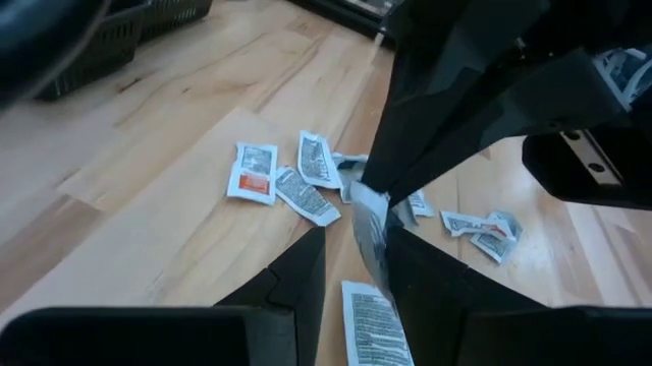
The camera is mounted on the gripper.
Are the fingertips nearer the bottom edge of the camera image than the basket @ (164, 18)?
yes
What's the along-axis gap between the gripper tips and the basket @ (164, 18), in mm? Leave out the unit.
262
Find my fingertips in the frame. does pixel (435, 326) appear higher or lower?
lower
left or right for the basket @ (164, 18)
left
